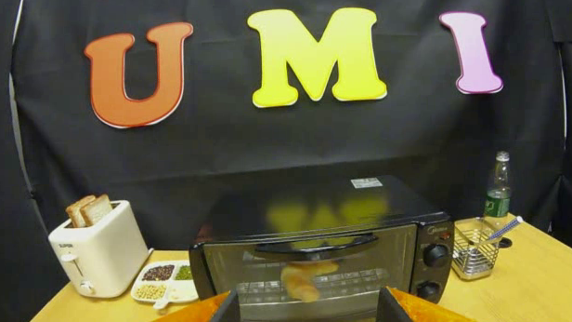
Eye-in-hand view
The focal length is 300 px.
The distance of the curved golden bread @ (x=303, y=279) from the spot at (x=280, y=244) is about 7.5 centimeters.
The curved golden bread @ (x=303, y=279) is at a depth of 33.2 centimeters.
Between the spot at (x=280, y=244) and the spot at (x=499, y=116), the greater distance from the camera belongs to the spot at (x=499, y=116).
The spot at (x=415, y=77) sits 69.6 centimeters from the camera.
The Euclidean distance from the spot at (x=301, y=129) to the spot at (x=415, y=77) measures 34.2 centimeters.
In this image, the depth of the spot at (x=482, y=275) is roughly 38.6 centimeters.
The depth of the spot at (x=301, y=129) is 69.9 centimeters.
